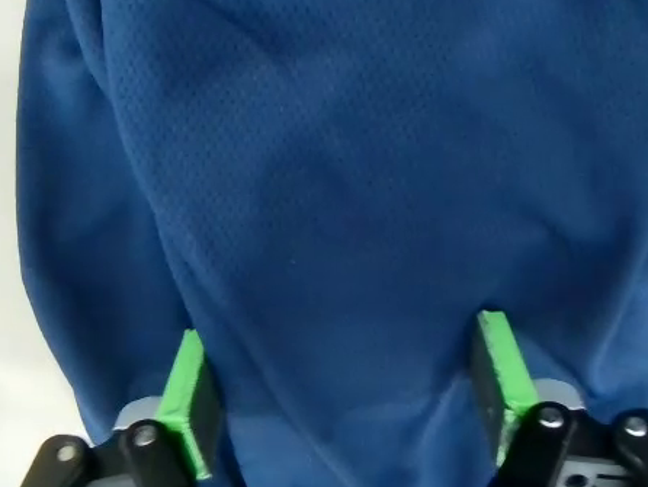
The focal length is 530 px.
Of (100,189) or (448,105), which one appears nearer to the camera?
(448,105)

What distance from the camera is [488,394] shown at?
4.41 inches

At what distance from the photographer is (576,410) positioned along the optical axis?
0.10m

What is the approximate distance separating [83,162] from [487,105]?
3.79 inches

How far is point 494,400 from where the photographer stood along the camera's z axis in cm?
10.7

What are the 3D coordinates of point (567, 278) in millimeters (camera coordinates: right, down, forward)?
(59, 9, 119)

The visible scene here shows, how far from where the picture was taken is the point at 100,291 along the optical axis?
0.13m

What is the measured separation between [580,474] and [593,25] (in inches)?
3.63

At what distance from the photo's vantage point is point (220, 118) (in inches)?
3.96

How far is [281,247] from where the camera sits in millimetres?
114

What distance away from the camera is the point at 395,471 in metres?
0.14

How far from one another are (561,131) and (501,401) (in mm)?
59

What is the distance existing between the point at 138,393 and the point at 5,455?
12.7 centimetres

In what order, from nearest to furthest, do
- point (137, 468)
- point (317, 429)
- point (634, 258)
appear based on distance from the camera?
point (137, 468)
point (634, 258)
point (317, 429)

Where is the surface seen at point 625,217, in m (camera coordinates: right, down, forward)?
(0.071, -0.006, 0.112)

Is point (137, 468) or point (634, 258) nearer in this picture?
point (137, 468)

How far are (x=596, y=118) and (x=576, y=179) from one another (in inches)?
0.58

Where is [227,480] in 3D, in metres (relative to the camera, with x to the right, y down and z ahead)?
(-0.031, 0.074, 0.154)

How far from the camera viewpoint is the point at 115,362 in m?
0.14

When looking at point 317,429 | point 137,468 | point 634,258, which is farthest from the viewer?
point 317,429

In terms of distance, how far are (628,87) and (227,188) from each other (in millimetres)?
90

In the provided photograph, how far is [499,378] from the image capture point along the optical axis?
106 mm
